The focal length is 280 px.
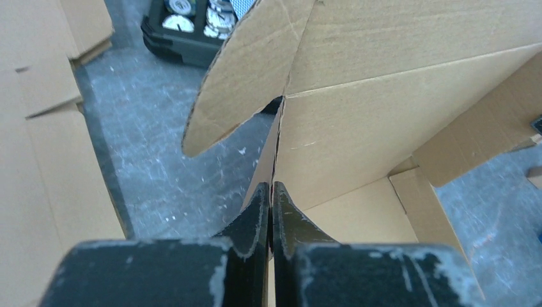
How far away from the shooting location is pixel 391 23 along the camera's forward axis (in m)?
0.112

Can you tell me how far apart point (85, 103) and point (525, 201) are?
0.709 m

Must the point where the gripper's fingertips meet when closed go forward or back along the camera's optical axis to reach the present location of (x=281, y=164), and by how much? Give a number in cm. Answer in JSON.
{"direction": "forward", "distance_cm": 3.4}

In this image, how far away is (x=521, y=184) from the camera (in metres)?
0.500

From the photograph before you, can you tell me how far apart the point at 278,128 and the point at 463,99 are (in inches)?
7.43

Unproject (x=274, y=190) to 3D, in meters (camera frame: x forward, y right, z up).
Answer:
(0.130, 0.000, -0.017)

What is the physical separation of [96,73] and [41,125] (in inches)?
3.64

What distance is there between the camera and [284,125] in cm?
14.3

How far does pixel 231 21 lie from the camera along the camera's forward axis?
1.210ft

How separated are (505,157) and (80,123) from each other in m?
0.678

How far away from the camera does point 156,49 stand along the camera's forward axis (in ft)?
1.119

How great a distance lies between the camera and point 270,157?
0.145 meters

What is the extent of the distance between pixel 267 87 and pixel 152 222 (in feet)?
0.874

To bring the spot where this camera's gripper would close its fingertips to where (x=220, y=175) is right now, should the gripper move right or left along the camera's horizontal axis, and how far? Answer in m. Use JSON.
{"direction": "left", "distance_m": 0.067}

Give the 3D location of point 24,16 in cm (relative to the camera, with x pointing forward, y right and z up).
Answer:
(31.1, -28.4, 15.5)

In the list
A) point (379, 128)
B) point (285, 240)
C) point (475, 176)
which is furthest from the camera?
point (475, 176)

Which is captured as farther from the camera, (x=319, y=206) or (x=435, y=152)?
(x=319, y=206)

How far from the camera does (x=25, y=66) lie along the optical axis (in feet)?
0.996

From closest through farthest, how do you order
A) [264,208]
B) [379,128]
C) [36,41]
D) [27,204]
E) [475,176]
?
[264,208] → [379,128] → [27,204] → [36,41] → [475,176]

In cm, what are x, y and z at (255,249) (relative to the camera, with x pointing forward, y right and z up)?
(6.9, -0.5, -2.4)

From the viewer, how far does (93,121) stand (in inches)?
12.89

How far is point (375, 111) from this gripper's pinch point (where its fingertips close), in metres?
0.086

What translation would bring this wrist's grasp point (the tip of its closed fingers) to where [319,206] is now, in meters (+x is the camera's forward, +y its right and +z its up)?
(0.213, 0.059, -0.049)

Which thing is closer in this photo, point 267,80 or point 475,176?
point 267,80

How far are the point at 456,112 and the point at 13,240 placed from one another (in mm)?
436

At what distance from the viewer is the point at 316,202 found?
344 mm

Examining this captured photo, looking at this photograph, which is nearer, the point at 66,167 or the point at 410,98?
the point at 410,98
